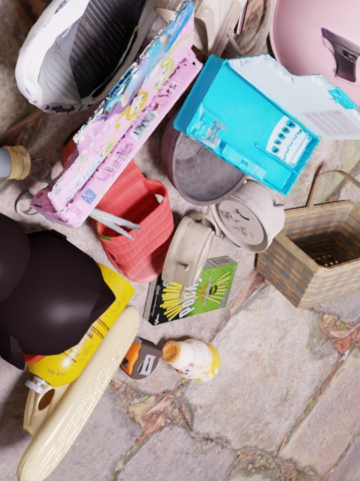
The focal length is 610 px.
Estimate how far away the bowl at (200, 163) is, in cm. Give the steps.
Edge pixels: (165, 124), (239, 187)
True size ~ 12.2 cm
Apparent size = sqrt((239 - 165)**2 + (187 - 124)**2) = 97 px
Depth = focal length * true size / apparent size = 610 * 12.2 / 97 = 76.7 cm
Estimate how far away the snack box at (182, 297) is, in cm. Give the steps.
Edge pixels: (147, 302), (233, 278)
True size ~ 13.5 cm
Apparent size = sqrt((233 - 147)**2 + (302 - 278)**2) = 89 px
Depth = focal length * true size / apparent size = 610 * 13.5 / 89 = 92.5 cm
